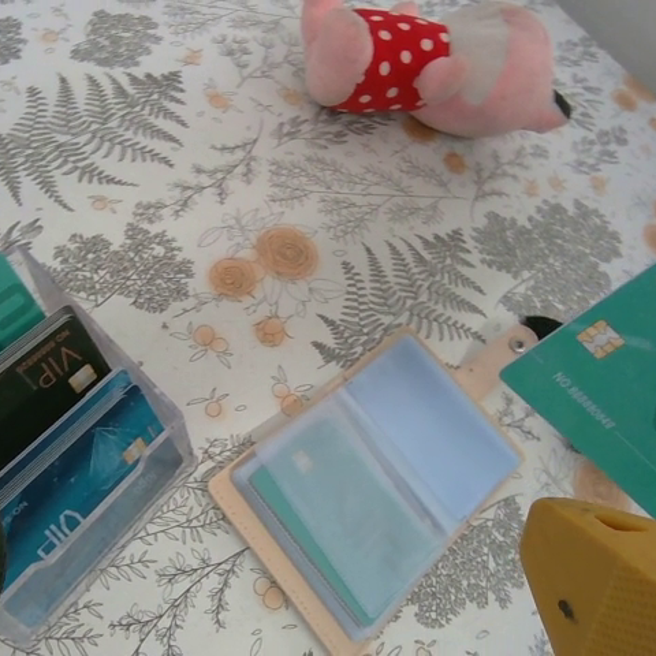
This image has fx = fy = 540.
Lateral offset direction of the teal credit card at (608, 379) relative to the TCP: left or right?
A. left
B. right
B.
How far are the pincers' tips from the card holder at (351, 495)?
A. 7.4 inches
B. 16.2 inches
A.
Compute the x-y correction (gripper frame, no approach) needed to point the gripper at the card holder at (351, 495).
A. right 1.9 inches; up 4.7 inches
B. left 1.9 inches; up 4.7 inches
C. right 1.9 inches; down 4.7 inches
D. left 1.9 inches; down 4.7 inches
C.
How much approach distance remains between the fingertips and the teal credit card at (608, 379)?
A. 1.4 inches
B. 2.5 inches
B.
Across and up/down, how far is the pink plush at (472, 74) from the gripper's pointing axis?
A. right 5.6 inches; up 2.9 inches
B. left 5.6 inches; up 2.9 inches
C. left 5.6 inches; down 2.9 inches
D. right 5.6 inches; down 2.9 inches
A.
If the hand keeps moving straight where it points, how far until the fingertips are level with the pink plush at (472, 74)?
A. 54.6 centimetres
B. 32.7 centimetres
B.
